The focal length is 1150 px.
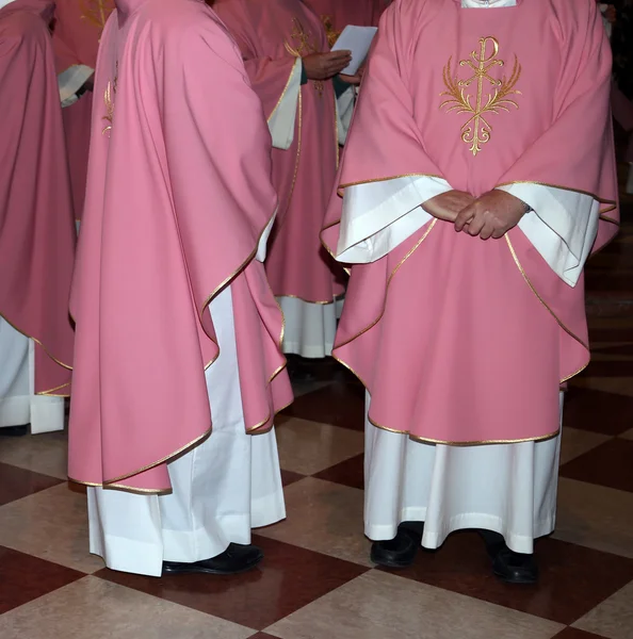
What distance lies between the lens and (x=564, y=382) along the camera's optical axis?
11.0ft

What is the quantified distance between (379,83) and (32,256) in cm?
184

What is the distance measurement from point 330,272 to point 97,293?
252cm

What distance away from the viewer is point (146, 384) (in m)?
3.00

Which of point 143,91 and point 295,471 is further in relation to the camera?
point 295,471

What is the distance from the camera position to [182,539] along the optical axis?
3195 millimetres

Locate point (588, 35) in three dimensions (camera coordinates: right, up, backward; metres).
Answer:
(0.73, 0.76, -3.09)

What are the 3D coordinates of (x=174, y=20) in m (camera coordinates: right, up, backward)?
(-0.36, 0.75, -2.90)

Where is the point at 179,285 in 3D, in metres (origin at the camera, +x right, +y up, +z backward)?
(-0.36, 0.09, -3.00)

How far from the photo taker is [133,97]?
9.65 ft

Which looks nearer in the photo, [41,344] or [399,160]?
[399,160]

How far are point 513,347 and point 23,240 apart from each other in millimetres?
2099

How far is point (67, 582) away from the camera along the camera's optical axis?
10.4 ft

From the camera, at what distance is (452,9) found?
3146 millimetres

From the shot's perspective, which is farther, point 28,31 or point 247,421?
point 28,31

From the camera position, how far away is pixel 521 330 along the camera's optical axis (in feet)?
10.3

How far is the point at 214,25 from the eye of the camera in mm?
2943

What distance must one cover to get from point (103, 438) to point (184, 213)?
0.63 meters

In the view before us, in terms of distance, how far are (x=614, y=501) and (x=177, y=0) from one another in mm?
2204

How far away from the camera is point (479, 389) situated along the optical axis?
3168mm

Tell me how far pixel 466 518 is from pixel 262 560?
606mm
